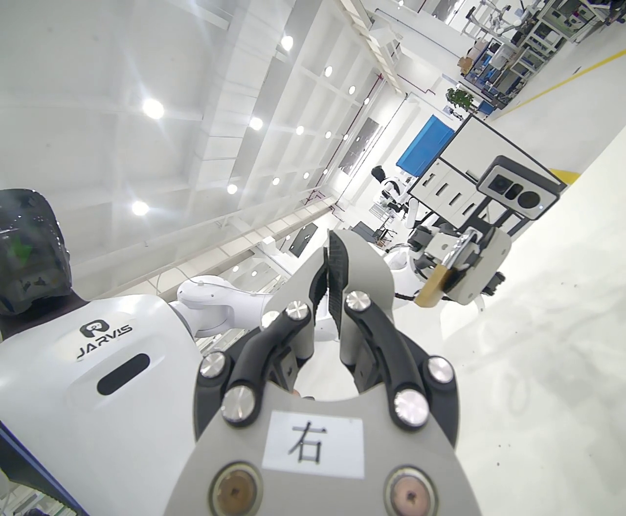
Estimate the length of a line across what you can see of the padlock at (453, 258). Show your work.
Physical size ~ 6.5 cm
Edge pixels: (423, 306), (474, 228)
Size in pixels = sqrt((474 - 423)**2 + (306 - 228)**2) = 93 px
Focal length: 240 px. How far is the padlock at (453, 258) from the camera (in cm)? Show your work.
Depth = focal length * physical size / size in pixels = 240 * 6.5 / 93 = 16.8 cm
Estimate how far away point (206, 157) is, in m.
3.40
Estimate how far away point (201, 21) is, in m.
2.38
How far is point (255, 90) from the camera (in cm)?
329.9
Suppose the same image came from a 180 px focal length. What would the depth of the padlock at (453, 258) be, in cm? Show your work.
Depth = focal length * physical size / size in pixels = 180 * 6.5 / 93 = 12.6 cm
